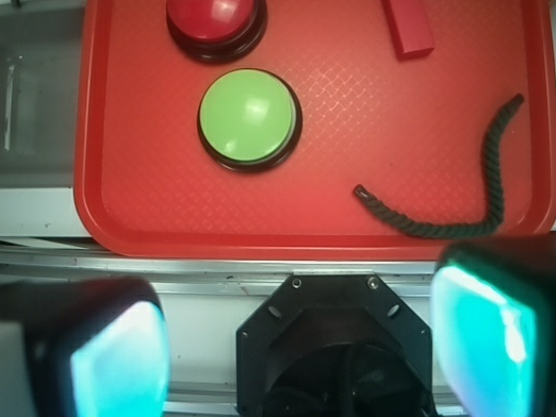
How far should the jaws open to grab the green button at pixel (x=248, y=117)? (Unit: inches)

Around 2.9 in

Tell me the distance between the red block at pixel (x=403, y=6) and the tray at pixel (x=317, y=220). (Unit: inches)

Around 7.8 in

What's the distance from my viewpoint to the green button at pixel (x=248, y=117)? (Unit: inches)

Around 10.6 in

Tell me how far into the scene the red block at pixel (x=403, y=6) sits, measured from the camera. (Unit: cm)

Around 29.7 cm

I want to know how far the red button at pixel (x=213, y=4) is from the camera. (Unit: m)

Around 0.277 m

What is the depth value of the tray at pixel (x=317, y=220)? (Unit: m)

Around 0.299 m

